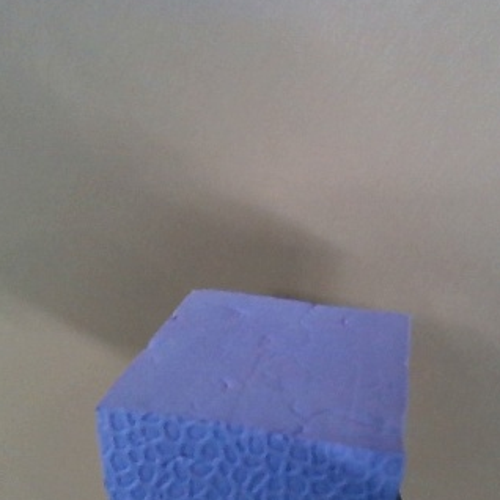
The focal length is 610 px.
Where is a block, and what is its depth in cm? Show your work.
Pixel: (252, 430)
Endpoints: (103, 456), (396, 494)
Apparent size = √((396 - 103)² + (494 - 456)²) = 295 px
Physical size ≈ 5.6 cm
Distance = focal length × physical size / apparent size = 610 × 5.6 / 295 = 11.6 cm
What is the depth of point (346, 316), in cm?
15.9
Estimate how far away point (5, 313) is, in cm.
24.1
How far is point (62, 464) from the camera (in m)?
0.269
